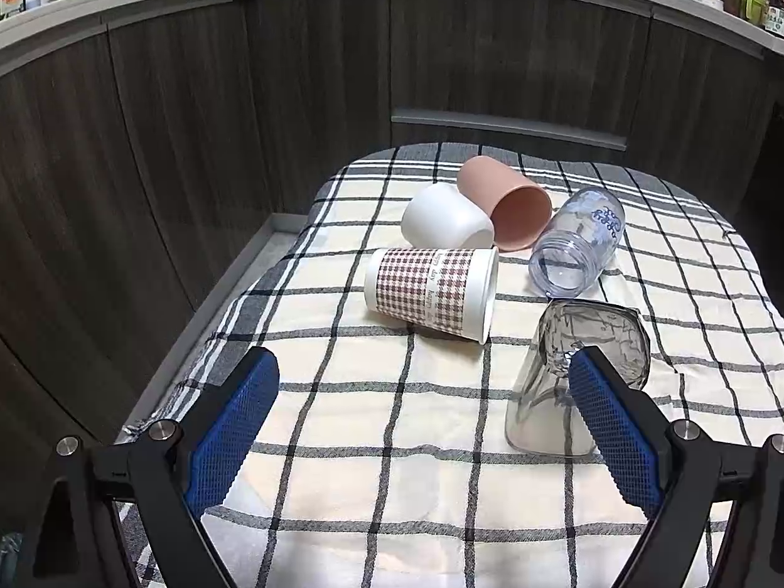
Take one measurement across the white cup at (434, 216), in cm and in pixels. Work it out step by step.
Actual size ≈ 7.5 cm
Opposite edges: (403, 216), (487, 216)
Apparent size = 487 - 403 = 84 px
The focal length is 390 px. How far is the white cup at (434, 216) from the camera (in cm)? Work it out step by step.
Depth = focal length · actual size / apparent size = 390 · 7.5 / 84 = 34.8 cm
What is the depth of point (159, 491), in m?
0.048
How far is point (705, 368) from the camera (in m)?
0.259
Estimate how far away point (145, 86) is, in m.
0.538
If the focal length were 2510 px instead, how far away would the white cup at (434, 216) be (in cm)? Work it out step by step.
Depth = focal length · actual size / apparent size = 2510 · 7.5 / 84 = 224.1 cm
